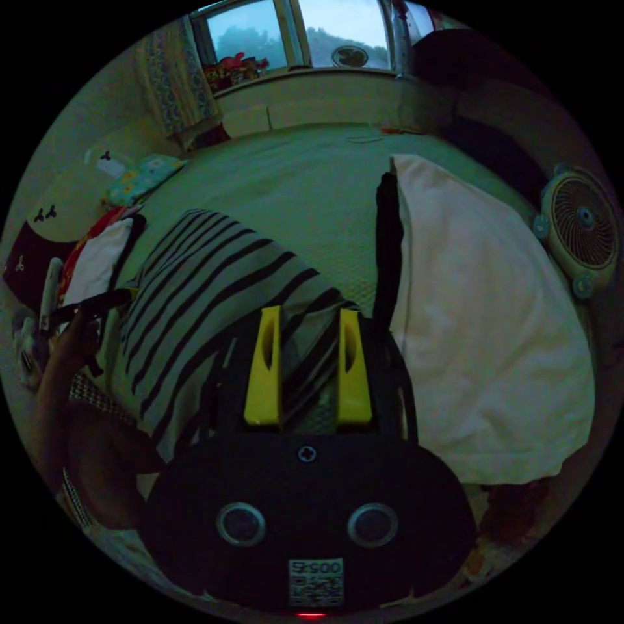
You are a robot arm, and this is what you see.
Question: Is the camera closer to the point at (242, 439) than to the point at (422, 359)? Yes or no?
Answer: yes

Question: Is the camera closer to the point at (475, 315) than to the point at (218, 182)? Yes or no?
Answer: yes

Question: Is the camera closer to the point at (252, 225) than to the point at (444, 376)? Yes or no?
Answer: no

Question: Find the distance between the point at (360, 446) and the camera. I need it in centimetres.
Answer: 4.6

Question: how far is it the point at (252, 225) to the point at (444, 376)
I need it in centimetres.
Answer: 30.6

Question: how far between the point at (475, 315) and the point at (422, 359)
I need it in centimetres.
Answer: 5.3

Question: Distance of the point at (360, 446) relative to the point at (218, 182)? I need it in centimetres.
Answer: 63.9

